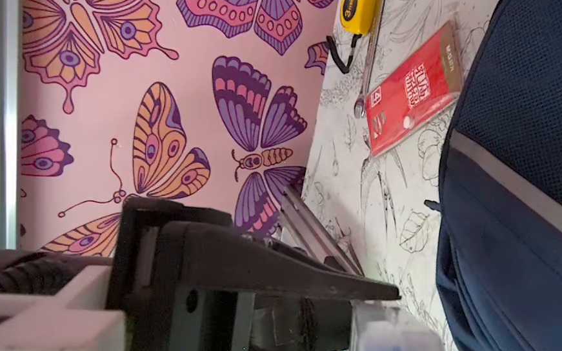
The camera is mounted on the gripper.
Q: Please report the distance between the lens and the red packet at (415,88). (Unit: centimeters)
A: 44.0 cm
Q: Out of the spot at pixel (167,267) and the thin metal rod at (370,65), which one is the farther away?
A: the thin metal rod at (370,65)
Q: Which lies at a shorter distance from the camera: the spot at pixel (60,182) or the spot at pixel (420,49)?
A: the spot at pixel (420,49)
